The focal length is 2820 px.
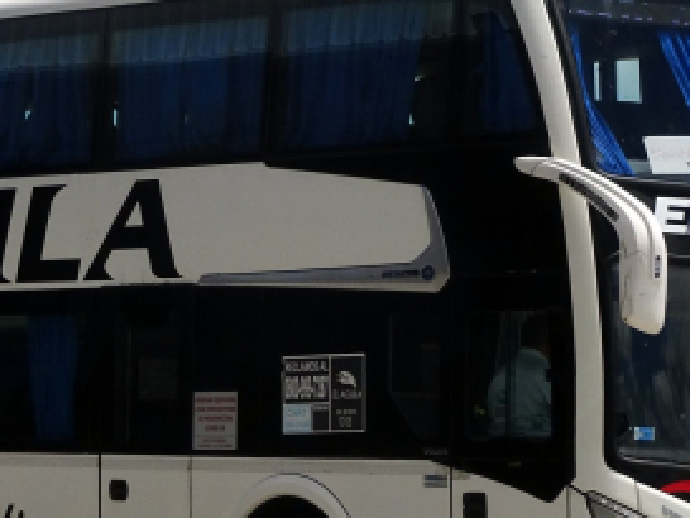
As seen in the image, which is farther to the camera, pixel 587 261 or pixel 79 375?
pixel 79 375

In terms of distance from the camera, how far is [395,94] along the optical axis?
52.0 feet

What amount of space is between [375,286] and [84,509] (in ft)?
9.09

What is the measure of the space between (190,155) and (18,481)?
2559 millimetres

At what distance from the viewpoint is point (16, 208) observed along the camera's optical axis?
1802 cm

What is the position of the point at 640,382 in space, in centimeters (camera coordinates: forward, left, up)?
(1486, -155, -65)

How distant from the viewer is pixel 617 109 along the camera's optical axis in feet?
50.0

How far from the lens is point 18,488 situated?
18.0m

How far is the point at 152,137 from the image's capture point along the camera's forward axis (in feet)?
56.5

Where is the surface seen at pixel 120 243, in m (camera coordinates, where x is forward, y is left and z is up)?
(17.34, 1.39, 0.09)

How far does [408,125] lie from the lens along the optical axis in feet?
51.7

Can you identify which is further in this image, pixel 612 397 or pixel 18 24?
pixel 18 24

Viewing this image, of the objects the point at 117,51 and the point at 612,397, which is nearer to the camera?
the point at 612,397

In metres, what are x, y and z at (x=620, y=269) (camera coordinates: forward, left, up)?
(14.46, -1.40, -0.05)

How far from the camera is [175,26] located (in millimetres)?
17203

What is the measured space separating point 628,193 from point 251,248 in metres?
2.64

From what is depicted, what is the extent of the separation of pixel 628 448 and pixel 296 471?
2.36m

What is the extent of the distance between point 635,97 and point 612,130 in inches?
11.3

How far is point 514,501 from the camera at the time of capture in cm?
1515

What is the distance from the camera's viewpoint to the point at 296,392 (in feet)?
53.8

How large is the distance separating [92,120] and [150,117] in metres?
0.53
